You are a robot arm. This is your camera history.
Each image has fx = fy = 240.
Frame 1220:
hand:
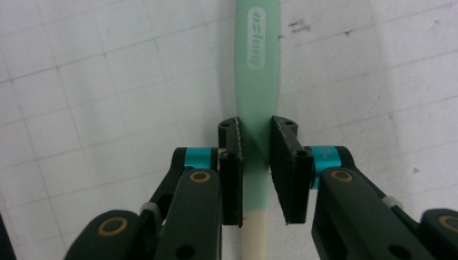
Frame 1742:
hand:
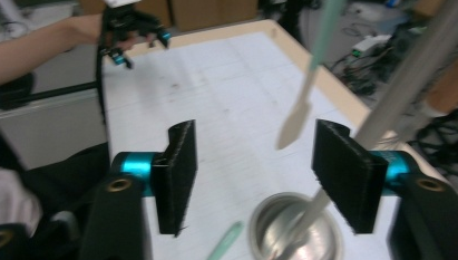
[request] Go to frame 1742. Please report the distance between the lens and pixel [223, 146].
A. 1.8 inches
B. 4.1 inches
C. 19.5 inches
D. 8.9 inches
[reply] C
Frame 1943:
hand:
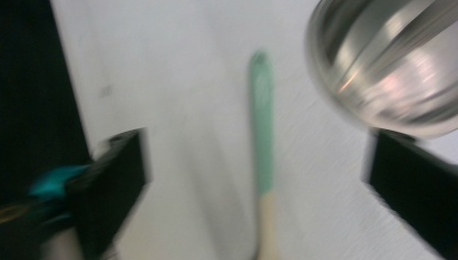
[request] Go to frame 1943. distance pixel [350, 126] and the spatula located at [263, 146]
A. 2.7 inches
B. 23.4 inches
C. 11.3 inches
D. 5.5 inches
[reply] A
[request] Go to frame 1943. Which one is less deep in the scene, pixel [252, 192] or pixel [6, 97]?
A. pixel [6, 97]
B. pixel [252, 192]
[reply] B
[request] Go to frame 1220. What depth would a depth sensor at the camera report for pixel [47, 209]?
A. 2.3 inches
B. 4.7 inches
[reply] B
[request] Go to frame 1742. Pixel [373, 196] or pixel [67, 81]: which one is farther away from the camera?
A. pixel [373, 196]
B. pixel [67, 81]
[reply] B
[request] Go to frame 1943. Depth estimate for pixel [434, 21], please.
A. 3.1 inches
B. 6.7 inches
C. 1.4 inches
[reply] B
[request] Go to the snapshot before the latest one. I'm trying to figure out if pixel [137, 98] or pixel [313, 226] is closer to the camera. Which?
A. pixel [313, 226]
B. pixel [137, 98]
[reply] A
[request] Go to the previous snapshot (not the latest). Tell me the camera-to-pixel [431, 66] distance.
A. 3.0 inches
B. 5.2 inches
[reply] B
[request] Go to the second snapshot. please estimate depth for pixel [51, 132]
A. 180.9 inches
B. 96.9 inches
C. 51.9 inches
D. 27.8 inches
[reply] C
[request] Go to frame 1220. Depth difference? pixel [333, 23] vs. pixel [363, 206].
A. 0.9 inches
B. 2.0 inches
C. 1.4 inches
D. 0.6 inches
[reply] B
